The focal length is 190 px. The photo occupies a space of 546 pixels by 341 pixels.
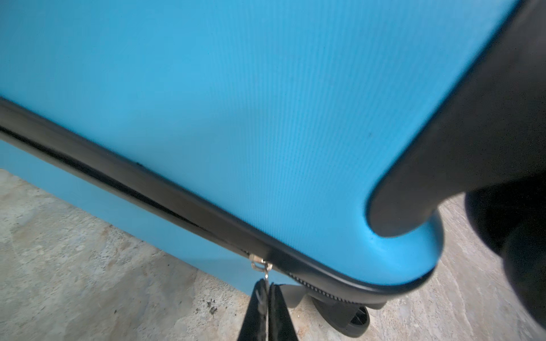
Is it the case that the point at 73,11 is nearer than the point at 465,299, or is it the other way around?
the point at 73,11

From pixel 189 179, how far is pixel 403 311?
27.5 cm

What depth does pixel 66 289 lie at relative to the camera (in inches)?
5.85

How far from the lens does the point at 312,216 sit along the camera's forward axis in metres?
0.064

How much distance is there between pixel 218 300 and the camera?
17.1 cm

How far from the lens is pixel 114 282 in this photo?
0.160 m

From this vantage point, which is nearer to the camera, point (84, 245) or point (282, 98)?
point (282, 98)

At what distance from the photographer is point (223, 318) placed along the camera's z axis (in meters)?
0.164

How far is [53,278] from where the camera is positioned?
15.1 cm

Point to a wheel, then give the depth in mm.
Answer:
[354,320], 181 mm

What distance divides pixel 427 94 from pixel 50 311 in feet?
0.787

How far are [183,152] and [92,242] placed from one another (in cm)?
18.2

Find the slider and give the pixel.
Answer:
[259, 262]

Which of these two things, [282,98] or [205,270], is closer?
[282,98]

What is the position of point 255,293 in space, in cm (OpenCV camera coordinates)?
(-0.4, 4.6, 8.2)

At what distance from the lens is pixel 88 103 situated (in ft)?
0.204

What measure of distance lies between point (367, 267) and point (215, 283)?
0.491 ft

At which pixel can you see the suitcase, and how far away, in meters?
(236, 112), 0.049 meters

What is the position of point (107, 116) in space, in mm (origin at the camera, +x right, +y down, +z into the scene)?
(-52, -19, 63)

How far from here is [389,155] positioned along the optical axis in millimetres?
46
